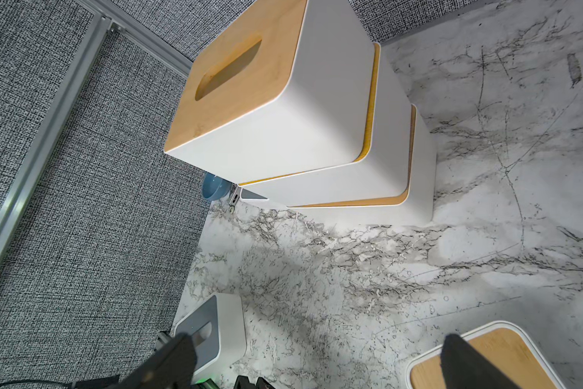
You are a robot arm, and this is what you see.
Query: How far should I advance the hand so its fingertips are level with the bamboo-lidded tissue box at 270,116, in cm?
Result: 12.7
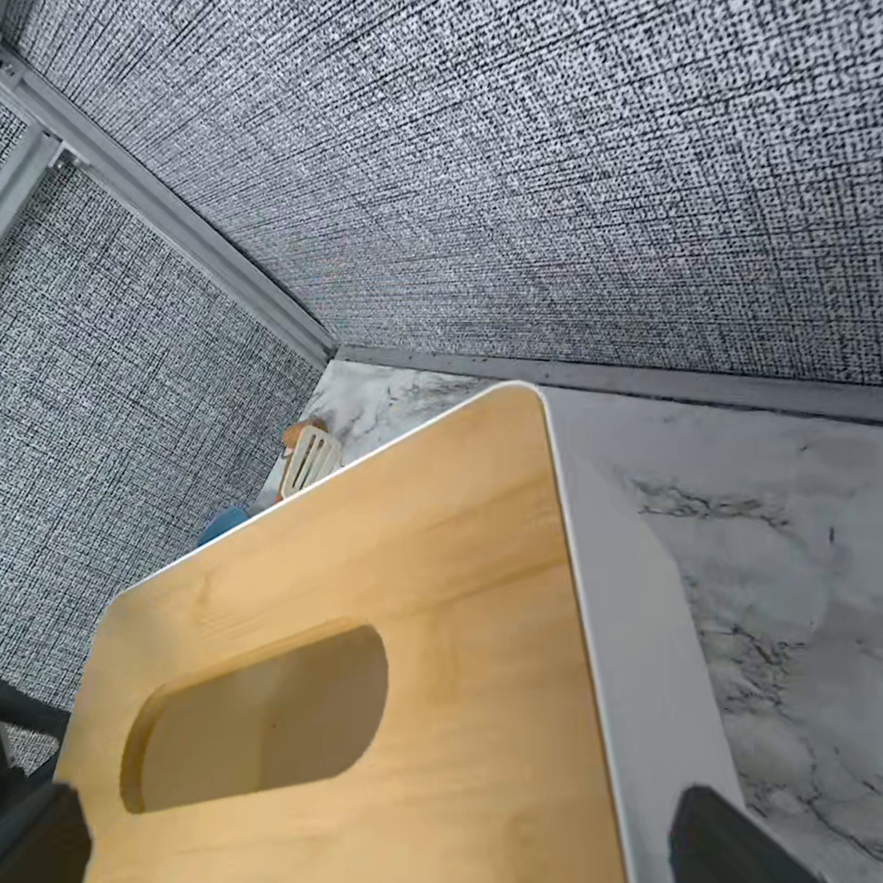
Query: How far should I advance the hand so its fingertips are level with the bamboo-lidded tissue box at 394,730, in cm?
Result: 3.1
